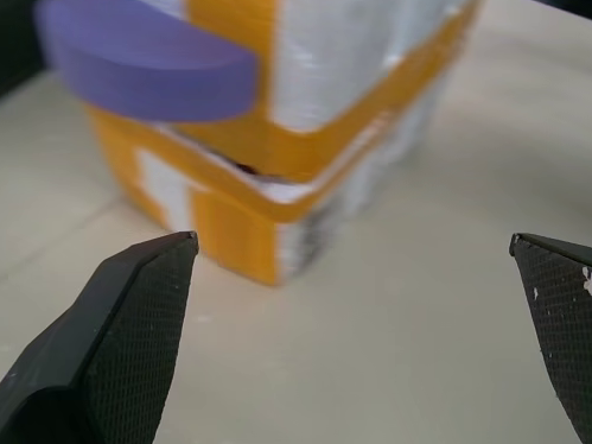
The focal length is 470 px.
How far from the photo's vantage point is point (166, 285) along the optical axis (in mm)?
87

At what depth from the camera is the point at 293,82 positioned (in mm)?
182

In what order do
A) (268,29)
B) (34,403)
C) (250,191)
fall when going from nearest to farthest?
1. (34,403)
2. (268,29)
3. (250,191)

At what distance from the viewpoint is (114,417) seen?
6.5cm

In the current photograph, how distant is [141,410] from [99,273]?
0.88 inches

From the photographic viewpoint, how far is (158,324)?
81 mm

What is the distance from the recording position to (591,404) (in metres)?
0.074

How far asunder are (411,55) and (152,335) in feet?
0.790

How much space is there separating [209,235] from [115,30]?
0.466 feet

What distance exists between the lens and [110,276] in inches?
2.91

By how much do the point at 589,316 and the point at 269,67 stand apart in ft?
0.469

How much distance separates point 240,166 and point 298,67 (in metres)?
0.073

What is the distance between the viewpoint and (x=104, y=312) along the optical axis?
6.6 centimetres

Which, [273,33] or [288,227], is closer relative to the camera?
[273,33]

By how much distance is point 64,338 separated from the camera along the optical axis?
0.206 feet

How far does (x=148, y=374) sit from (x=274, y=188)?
0.537 ft

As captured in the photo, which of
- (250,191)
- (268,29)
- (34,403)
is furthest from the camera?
(250,191)

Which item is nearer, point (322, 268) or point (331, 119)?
point (331, 119)

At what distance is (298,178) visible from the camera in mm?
229

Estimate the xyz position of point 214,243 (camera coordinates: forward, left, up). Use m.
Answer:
(0.298, 0.051, -0.014)

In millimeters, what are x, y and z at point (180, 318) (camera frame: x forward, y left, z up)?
(96, 23, -20)

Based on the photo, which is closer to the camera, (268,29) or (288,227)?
(268,29)

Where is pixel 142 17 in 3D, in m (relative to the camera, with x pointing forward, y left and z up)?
(0.186, 0.061, 0.082)
